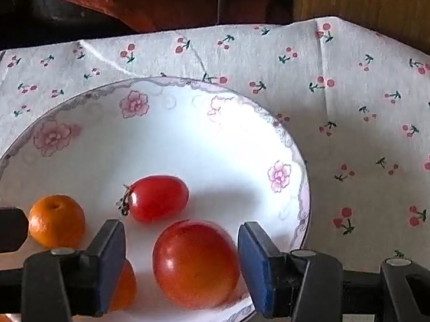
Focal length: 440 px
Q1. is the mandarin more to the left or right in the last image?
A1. Left.

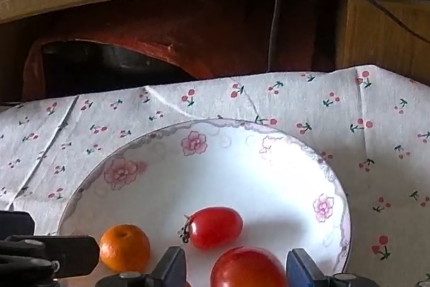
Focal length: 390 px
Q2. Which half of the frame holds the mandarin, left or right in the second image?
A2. Left.

